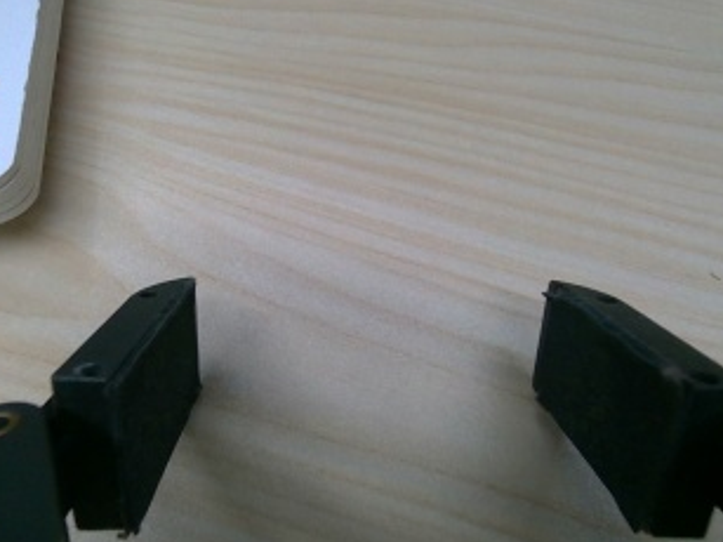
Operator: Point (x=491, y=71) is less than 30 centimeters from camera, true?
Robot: yes
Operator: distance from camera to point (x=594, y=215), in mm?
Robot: I'd say 131 millimeters.
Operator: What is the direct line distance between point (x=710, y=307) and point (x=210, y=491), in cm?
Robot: Looks like 11.3 centimeters.
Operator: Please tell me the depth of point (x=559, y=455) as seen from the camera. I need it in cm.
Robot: It's roughly 10.0 centimeters from the lens.
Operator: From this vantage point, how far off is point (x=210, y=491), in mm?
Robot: About 92 millimeters from the camera.
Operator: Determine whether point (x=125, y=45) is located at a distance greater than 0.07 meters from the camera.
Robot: yes
